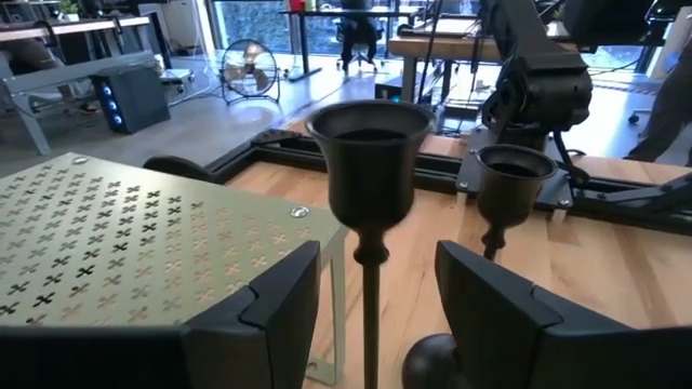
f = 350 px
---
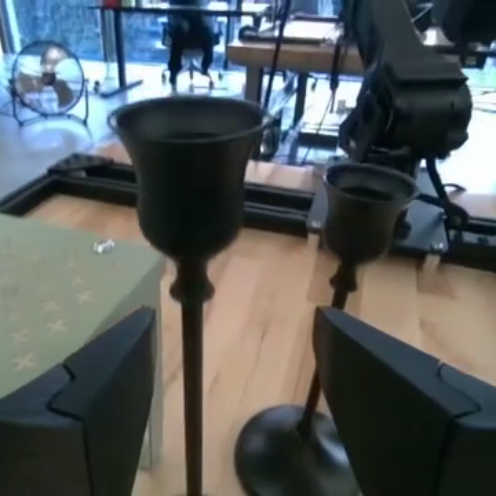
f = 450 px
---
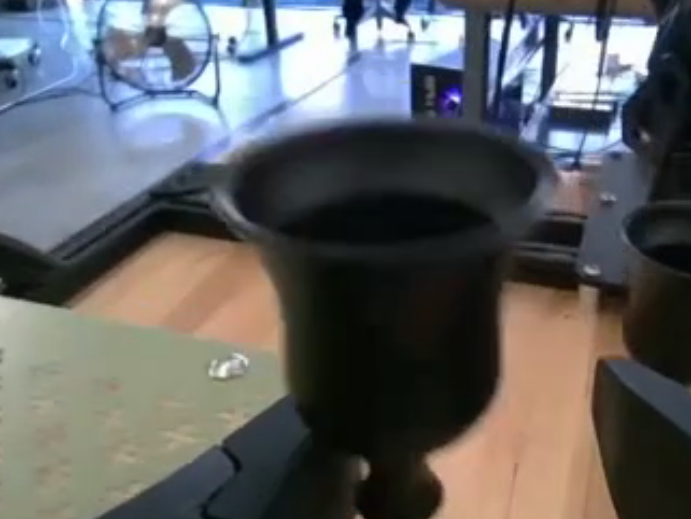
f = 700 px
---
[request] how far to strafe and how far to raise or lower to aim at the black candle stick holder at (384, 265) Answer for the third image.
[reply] Go 0.013 meters to the left and 0.035 meters up.
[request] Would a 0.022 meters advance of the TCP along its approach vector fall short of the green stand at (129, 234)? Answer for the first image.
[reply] Yes
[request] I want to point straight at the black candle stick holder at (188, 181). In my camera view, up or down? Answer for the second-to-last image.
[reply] Needs to go up.
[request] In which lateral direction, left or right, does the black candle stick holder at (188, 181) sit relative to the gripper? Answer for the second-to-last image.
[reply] Left for the black candle stick holder at (188, 181).
